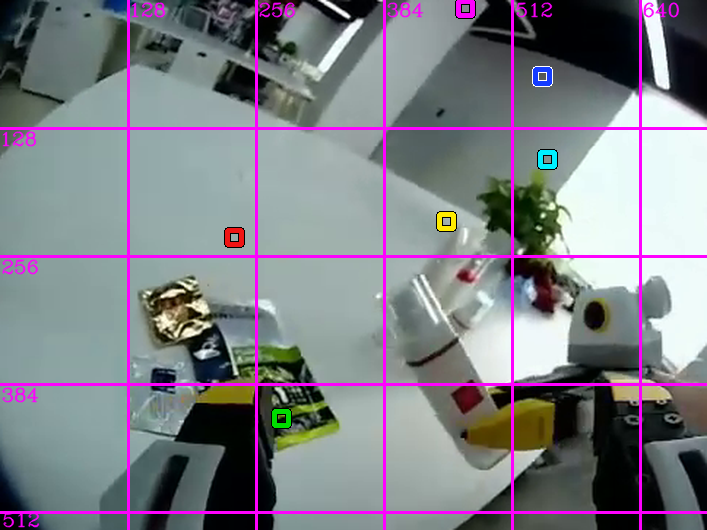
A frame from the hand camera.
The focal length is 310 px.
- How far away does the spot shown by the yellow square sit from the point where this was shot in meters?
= 1.19
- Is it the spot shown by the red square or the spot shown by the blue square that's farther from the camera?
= spot shown by the blue square
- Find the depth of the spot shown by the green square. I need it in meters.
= 0.23
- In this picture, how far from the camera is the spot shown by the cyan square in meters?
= 2.09
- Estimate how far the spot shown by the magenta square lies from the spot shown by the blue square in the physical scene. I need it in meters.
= 1.02
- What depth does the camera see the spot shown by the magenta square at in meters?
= 2.00
